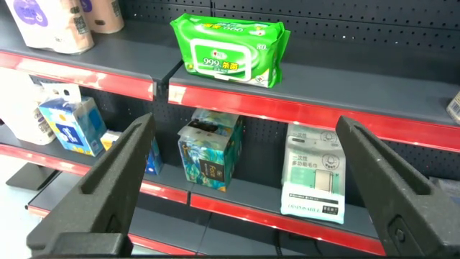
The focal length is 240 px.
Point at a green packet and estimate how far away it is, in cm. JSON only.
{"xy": [232, 49], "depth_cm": 38.9}
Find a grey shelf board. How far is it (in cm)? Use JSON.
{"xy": [390, 81], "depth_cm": 46.3}
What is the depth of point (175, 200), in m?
0.713
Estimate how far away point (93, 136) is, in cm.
76.0
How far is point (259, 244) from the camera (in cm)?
92.9
